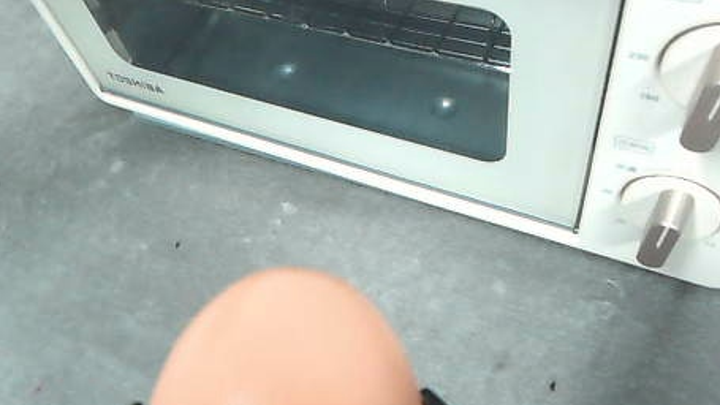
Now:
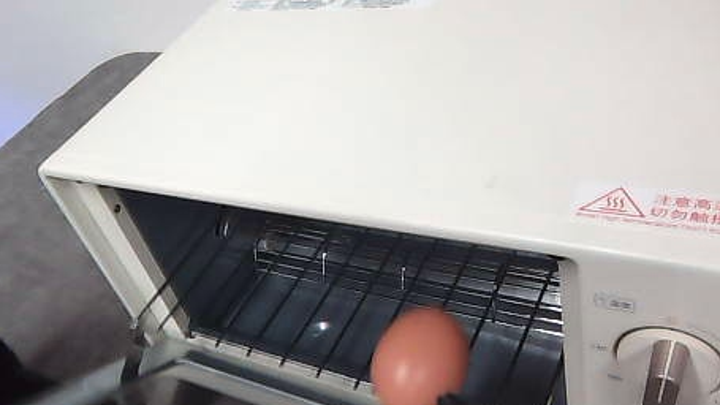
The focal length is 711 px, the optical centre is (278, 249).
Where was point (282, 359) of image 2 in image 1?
[242, 100]
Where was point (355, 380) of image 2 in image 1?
[329, 122]
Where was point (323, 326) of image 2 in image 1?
[289, 69]
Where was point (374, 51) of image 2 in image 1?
out of view
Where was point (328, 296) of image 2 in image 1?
[295, 33]
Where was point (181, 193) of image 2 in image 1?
out of view
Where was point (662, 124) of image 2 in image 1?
out of view
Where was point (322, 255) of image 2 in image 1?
out of view
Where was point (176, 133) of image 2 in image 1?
out of view
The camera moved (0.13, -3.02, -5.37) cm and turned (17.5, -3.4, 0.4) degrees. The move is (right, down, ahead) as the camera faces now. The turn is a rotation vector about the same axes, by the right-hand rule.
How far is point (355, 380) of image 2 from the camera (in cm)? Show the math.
Same point in image 1: (329, 122)
Lens distortion: small
Corrected for the turn = (329, 122) rotated by (-17.5, 3.4, -0.4) degrees = (371, 340)
Disparity in y = 340 - 380 = -40 px
Pixels from centre = 340 - 249 = 91 px
Depth = (focal length · move down - pixels from centre · move ahead) / disparity = (711 · (-3.02) - 91 · (-5.37)) / (-40) = (-2147.22 - (-488.67)) / (-40) = -1658.55 / (-40) = 41.5 cm
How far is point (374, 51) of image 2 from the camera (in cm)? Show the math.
Same point in image 1: out of view, so can't triangulate
Depth by eye ≈ 39.9 cm
